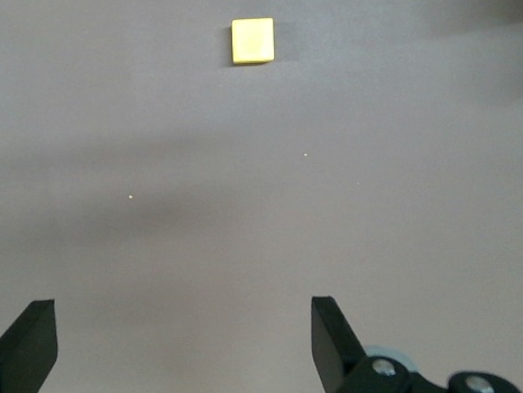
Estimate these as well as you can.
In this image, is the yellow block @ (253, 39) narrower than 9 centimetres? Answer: Yes
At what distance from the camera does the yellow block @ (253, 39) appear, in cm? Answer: That's 51.4 centimetres.
